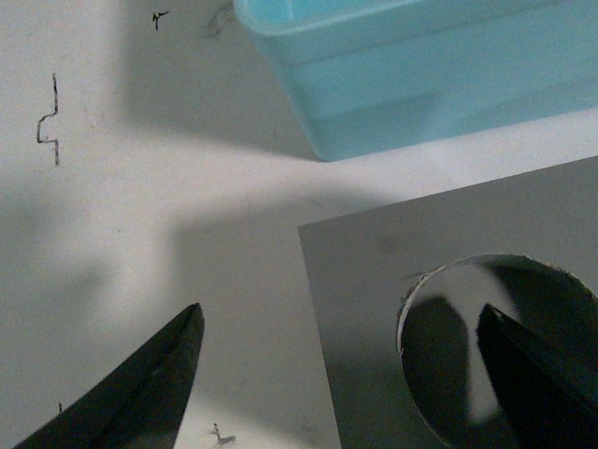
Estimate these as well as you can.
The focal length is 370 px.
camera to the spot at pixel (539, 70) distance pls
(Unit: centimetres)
14 cm.
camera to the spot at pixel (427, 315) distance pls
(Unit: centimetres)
10 cm.
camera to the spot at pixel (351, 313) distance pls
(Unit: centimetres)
10 cm.
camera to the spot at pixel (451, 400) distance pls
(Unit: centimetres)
10 cm.
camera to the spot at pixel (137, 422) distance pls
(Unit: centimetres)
7 cm.
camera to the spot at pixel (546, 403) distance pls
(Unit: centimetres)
8 cm.
